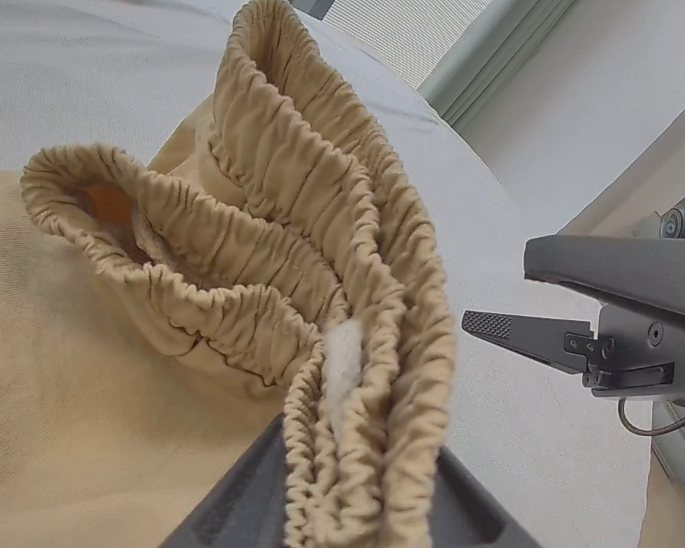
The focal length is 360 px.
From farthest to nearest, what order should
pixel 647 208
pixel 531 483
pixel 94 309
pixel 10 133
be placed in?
pixel 647 208 → pixel 531 483 → pixel 10 133 → pixel 94 309

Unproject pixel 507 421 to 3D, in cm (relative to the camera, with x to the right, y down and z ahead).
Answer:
(14.2, 13.1, 29.2)

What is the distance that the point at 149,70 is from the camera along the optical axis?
0.961 ft

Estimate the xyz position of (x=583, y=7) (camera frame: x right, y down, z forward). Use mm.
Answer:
(1199, -1259, 1260)

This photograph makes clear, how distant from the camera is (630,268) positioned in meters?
0.083

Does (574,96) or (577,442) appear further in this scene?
(574,96)

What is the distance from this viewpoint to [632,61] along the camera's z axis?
1203 mm

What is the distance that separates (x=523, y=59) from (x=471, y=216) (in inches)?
58.14

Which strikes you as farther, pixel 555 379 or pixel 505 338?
pixel 555 379

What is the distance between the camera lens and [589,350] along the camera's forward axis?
0.168m

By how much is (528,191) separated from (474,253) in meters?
1.432

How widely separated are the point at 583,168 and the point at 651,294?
1.805 metres

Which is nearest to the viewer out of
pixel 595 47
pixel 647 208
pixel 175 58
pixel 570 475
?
pixel 570 475

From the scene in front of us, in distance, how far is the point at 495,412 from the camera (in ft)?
0.951

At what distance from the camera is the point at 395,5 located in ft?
3.824

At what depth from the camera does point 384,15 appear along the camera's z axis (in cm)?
118.4

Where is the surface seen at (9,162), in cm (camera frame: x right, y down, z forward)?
(-19.9, -6.0, 16.0)

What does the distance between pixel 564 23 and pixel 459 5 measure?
0.608m

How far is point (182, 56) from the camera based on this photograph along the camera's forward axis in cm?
34.4

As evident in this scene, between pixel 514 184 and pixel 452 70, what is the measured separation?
0.643 metres

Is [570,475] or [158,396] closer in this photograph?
[158,396]

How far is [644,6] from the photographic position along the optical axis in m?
1.089

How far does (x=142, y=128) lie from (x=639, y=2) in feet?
6.941
